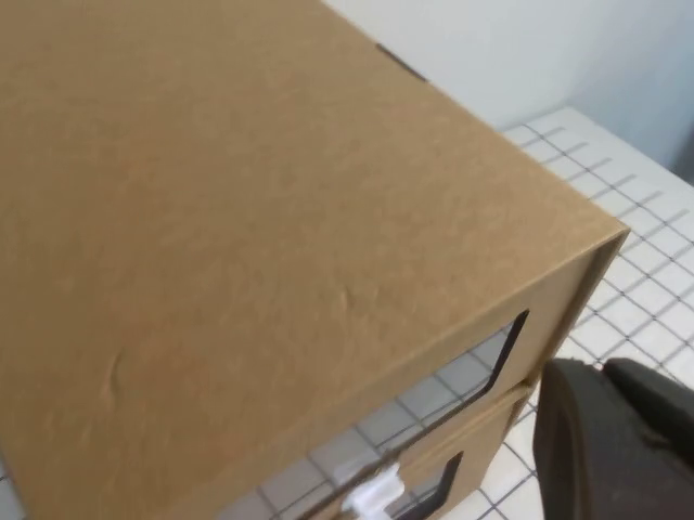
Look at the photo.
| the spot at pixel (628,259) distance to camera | 67.4 centimetres. |
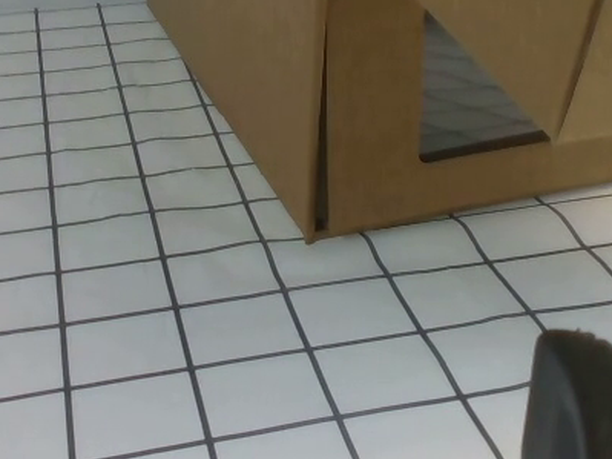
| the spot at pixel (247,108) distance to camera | 49.5 centimetres. |
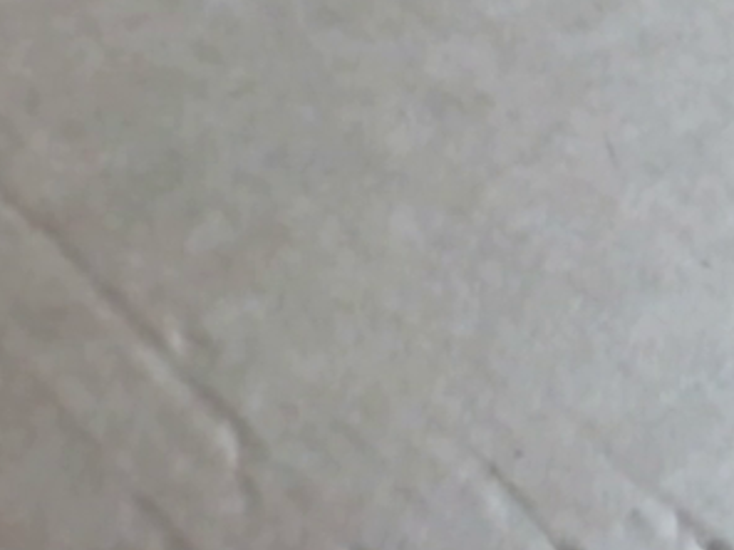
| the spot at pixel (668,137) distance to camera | 22.0 centimetres. |
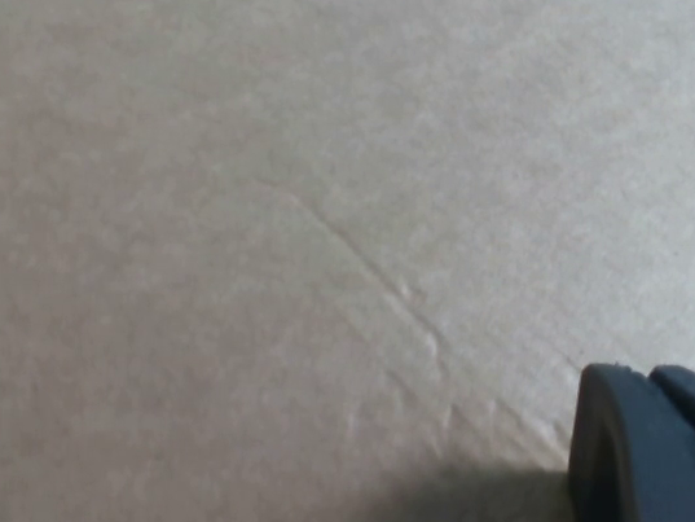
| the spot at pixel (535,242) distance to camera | 19.5 centimetres. |
